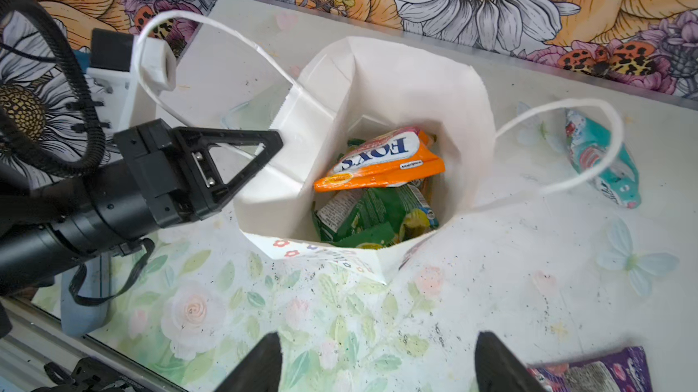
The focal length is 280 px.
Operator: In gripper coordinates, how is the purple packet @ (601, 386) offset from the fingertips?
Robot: 29.8 centimetres right, 29.6 centimetres down and 15.5 centimetres forward in the gripper frame.
